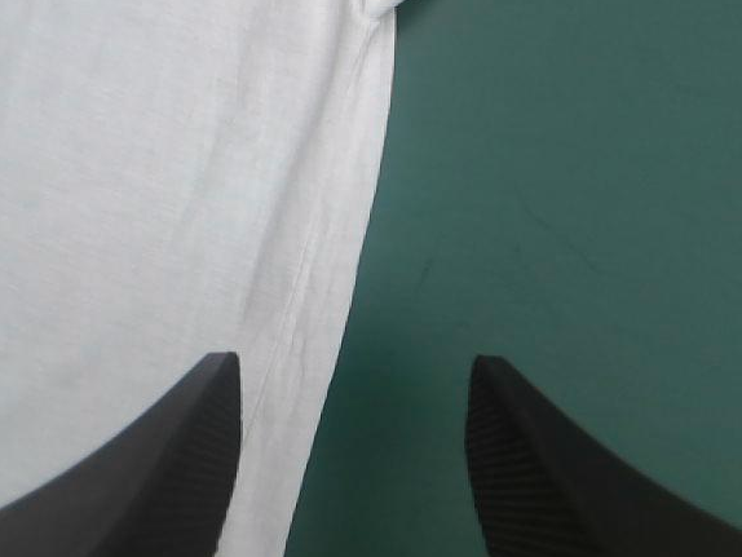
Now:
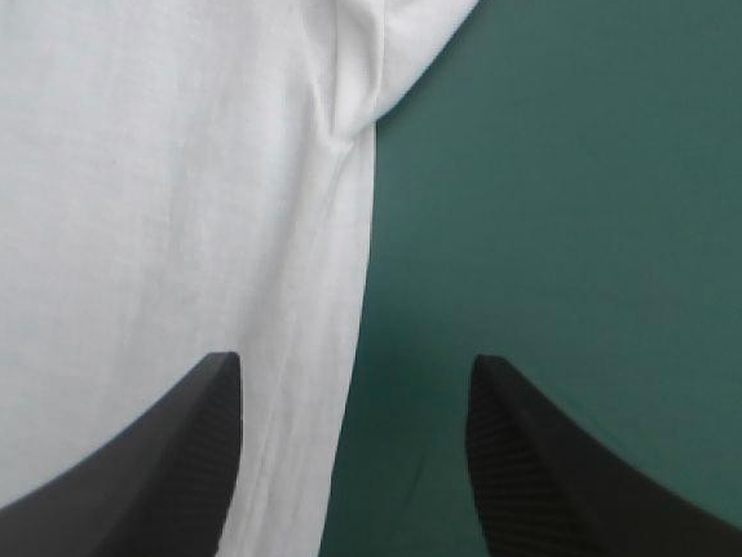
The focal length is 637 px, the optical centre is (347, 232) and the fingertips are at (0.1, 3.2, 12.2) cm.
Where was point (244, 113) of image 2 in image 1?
[296, 0]
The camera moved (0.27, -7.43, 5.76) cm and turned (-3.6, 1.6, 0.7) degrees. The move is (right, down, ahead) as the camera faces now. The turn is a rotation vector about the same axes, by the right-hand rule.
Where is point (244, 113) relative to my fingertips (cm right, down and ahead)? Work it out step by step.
Same point in image 1: (296, 0)
Lens distortion: small
With the camera's turn undone = (296, 0) rotated by (3.6, -1.6, -0.7) degrees = (273, -46)
Parallax in y = -46 - 113 = -159 px
Pixels from centre = -46 - 232 = -278 px
Depth = (focal length * move down - pixels from centre * move ahead) / parallax = (637 * (-7.43) - (-278) * 5.76) / (-159) = (-4732.91 - (-1601.28)) / (-159) = -3131.63 / (-159) = 19.7 cm
Right of the camera = (x - centre x) * depth / focal length = (244 - 347) * 19.7 / 637 = -3.2 cm
Down from the camera = (y - centre y) * depth / focal length = (113 - 232) * 19.7 / 637 = -3.7 cm
Offset = (right, down, depth) - fingertips = (-3.2, -3.7, 19.7) - (0.1, 3.2, 12.2) = (-3.3, -6.9, 7.5) cm
Between the fingers? no
